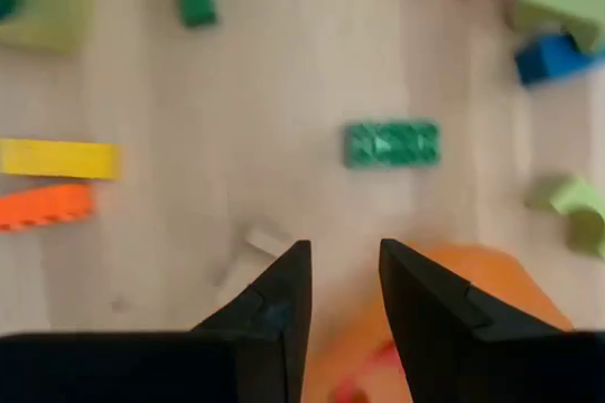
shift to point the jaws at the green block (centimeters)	right by 4.5 / up by 0.4
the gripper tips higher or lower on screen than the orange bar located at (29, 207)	lower
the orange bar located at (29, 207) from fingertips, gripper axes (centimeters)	left by 19.5 / down by 3.2 / forward by 12.5
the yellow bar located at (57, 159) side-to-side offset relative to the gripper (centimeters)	left by 18.5
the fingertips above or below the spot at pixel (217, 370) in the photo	above
